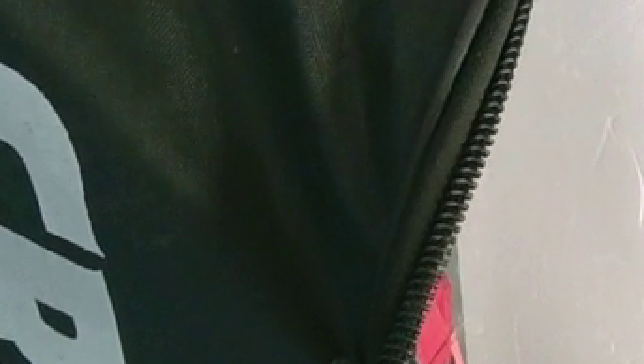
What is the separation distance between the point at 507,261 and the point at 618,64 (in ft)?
0.684

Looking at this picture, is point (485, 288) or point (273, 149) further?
point (485, 288)

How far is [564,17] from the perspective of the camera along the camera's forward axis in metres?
0.718

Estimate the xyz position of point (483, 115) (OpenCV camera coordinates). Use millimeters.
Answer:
(21, -8, 103)

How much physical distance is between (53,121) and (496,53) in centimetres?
8.8

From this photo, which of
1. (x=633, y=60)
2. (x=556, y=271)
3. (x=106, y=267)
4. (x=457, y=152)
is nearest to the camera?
(x=457, y=152)

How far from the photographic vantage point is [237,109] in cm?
13.1

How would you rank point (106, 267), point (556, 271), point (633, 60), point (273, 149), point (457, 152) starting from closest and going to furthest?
point (457, 152), point (273, 149), point (106, 267), point (633, 60), point (556, 271)

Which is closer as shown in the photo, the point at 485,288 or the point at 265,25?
the point at 265,25

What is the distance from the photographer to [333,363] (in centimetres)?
12.4

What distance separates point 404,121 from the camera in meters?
0.108

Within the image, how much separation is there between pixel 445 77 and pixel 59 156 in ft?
0.270

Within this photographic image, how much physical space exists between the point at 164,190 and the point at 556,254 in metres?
0.659

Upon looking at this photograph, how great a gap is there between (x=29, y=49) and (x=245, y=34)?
1.89 inches

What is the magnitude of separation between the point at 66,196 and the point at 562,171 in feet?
2.098

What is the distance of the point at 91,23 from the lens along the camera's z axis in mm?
145

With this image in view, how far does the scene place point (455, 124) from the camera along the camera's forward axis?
0.103 metres

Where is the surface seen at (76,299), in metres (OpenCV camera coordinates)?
(-0.047, 0.023, 0.160)

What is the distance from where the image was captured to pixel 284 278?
131 mm

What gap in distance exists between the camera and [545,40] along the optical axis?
729mm

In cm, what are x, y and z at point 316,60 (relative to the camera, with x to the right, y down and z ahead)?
(0.0, -1.7, 11.8)

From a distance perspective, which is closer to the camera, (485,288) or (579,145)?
(579,145)

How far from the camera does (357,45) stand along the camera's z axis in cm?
11.3
